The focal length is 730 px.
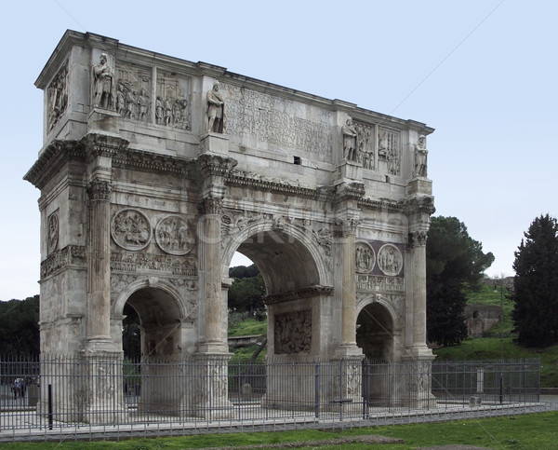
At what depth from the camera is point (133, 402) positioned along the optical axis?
25.1m

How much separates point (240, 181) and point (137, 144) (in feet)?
11.6

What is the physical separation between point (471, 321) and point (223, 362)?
3833cm

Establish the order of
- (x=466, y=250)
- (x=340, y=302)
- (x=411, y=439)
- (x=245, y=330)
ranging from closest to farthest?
(x=411, y=439) → (x=340, y=302) → (x=466, y=250) → (x=245, y=330)

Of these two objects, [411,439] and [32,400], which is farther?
[32,400]

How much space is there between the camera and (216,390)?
2095 cm

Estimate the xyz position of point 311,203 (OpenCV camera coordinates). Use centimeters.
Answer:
(110, -73, 2488)

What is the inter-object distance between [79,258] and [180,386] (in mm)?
4772

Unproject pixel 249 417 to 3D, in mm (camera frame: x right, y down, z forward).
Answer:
(-848, 5572, 21047)

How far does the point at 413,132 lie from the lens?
28.2 meters

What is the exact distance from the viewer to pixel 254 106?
2427cm

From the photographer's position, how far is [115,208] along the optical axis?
68.7ft

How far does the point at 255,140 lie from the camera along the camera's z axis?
24.1m

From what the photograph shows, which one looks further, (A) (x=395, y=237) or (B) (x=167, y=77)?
(A) (x=395, y=237)

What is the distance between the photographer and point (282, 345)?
26656 millimetres

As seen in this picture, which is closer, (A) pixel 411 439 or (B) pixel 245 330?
(A) pixel 411 439

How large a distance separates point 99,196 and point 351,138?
960 centimetres

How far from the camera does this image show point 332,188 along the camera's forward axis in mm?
25047

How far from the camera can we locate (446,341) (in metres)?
46.7

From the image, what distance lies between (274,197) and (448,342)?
2725 cm

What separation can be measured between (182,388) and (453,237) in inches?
1253

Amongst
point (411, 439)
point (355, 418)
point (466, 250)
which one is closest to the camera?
point (411, 439)

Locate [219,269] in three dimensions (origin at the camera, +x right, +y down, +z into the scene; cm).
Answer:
(-180, 134, 2188)
